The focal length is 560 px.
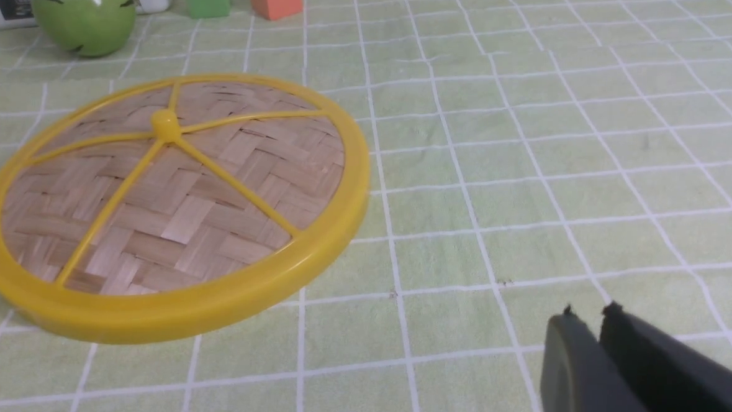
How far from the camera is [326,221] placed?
11.52 inches

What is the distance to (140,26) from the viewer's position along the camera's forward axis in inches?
20.31

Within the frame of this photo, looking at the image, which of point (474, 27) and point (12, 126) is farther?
point (474, 27)

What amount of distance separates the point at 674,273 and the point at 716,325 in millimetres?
33

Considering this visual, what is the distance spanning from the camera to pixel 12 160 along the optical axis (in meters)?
0.342

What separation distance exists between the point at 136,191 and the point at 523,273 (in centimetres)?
20.5

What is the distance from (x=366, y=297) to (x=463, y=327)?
49 millimetres

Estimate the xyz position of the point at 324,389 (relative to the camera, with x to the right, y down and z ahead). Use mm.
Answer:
(-18, 79, 241)

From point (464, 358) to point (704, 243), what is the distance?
147 mm

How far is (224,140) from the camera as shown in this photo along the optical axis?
0.325 metres

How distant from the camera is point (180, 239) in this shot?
0.277 meters

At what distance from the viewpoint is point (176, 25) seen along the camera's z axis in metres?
0.515

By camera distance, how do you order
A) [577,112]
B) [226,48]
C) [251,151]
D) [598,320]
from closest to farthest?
[598,320] < [251,151] < [577,112] < [226,48]

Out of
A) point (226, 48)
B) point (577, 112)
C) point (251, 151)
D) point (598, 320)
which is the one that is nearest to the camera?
point (598, 320)

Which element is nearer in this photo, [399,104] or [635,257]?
[635,257]

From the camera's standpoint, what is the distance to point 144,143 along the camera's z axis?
1.055 ft

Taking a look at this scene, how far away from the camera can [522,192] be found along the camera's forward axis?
0.329 meters

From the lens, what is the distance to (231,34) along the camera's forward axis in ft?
1.636

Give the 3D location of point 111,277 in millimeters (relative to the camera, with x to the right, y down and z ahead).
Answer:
(-121, 34, 266)

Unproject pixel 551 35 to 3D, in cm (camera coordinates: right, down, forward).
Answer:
(15.3, -14.0, 47.0)

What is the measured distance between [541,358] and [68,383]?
210 millimetres

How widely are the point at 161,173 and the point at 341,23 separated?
263 mm

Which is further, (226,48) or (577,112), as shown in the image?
(226,48)
